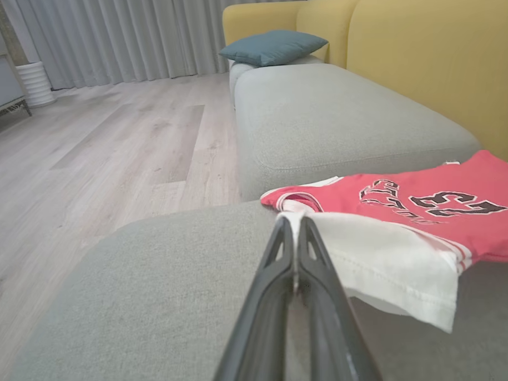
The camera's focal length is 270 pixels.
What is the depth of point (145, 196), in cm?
109.6
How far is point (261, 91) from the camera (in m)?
0.974
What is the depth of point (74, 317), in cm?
25.9
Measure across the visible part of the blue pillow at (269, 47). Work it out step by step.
Physical size ≈ 65.4 cm
Opposite edges: (219, 53), (327, 42)
Size in the image = √((327 − 219)² + (53 − 42)²) = 109 px
